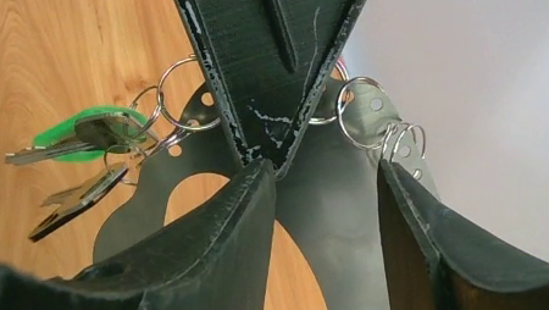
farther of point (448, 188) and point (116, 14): point (448, 188)
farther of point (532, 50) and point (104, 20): point (532, 50)
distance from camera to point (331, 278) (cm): 18.1
